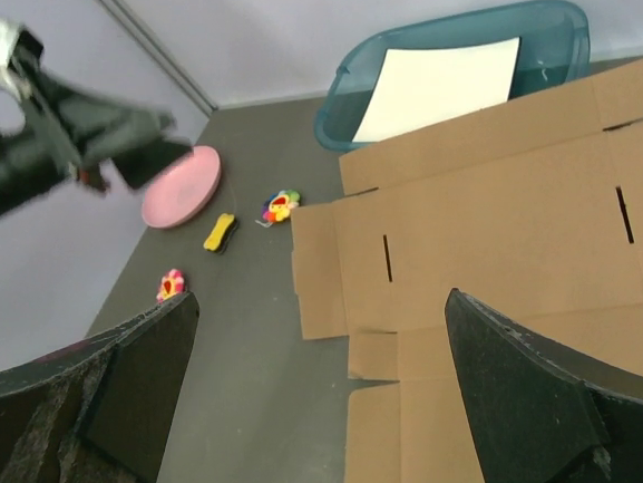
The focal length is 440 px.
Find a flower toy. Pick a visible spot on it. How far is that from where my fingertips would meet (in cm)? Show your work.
Where the fingertips would meet: at (321, 300), depth ≈ 14.9 cm
Flower toy: at (279, 206), depth ≈ 71.6 cm
Ahead = object depth - fingertip depth = 71.6 - 14.9 = 56.7 cm
Right of the fingertips ≈ -8.3 cm
Down from the fingertips ≈ -7.6 cm
Straight-line distance = √(ahead² + right² + down²) = √(56.7² + (-8.3)² + (-7.6)²) = 57.8 cm
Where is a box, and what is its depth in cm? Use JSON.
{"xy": [541, 203], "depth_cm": 48.1}
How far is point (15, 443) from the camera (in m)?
0.062
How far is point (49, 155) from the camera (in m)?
0.365
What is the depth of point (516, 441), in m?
0.095
